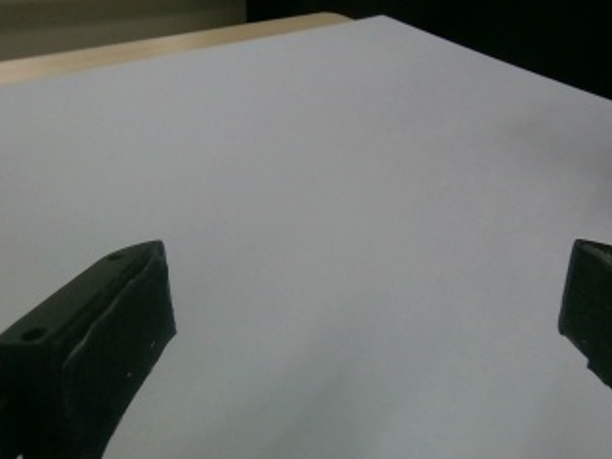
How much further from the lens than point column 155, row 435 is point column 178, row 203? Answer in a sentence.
Along the depth axis, point column 178, row 203 lies beyond point column 155, row 435 by 9.8 cm.
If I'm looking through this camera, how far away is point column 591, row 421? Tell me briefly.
The depth at point column 591, row 421 is 17.5 cm.
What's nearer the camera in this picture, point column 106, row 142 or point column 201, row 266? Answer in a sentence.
The nearer to the camera, of point column 106, row 142 and point column 201, row 266, is point column 201, row 266.
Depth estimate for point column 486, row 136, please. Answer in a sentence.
The range from the camera to point column 486, row 136 is 36.1 cm.
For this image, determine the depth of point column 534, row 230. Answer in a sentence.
Point column 534, row 230 has a depth from the camera of 27.0 cm.
